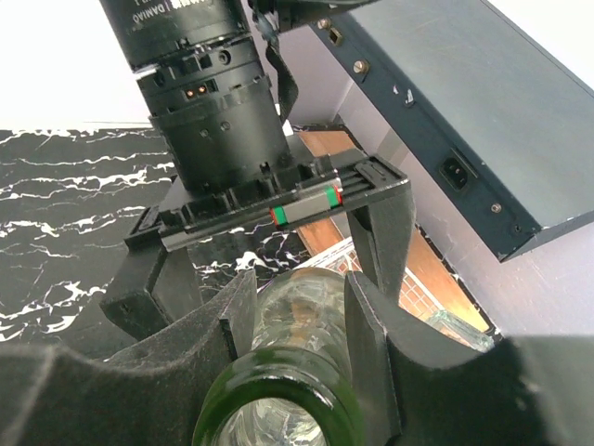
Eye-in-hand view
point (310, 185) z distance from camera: 16.9cm
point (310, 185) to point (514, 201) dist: 16.8cm
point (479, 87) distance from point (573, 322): 38.8cm
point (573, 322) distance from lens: 54.0cm
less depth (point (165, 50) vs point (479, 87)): point (165, 50)
